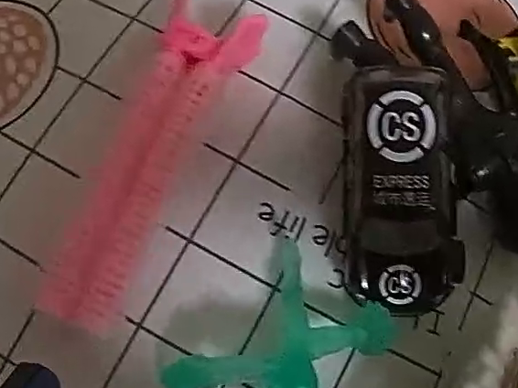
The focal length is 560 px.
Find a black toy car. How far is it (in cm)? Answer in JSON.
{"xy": [407, 259], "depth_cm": 15.1}
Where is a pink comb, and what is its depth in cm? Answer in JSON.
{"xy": [87, 280], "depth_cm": 13.2}
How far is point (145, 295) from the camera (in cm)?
15.6
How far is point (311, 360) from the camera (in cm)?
14.5
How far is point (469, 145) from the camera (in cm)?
16.5
